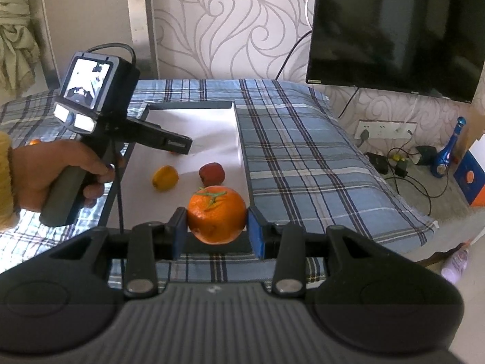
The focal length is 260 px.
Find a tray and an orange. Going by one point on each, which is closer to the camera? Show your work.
Tray: pixel (212, 126), depth ~ 48.6 cm
Orange: pixel (217, 211), depth ~ 13.2 cm
Comparison: 13.2 < 48.6
Closer: orange
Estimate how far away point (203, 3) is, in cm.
64.9
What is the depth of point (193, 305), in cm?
5.0
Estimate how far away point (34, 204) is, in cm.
18.7
